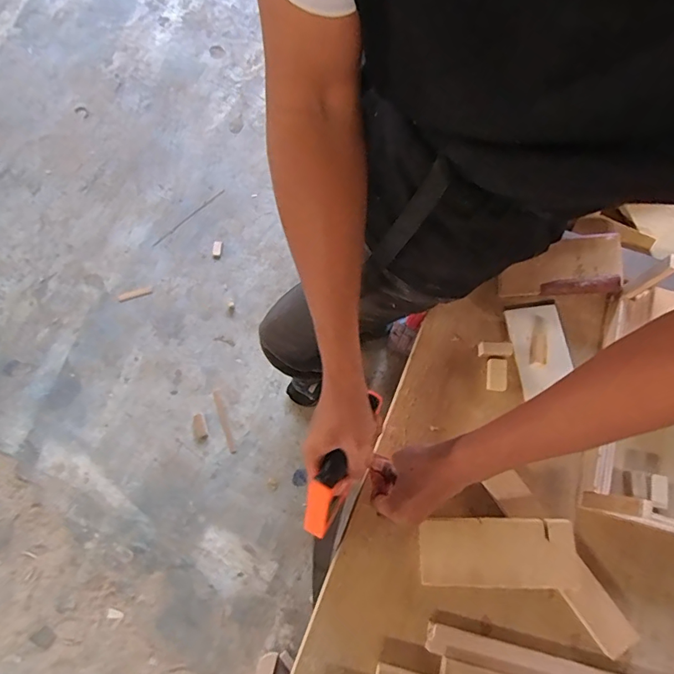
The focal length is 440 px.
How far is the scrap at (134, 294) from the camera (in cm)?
147.8
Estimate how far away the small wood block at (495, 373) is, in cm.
58.1
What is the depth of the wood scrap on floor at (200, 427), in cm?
133.3
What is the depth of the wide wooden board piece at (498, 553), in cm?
49.8
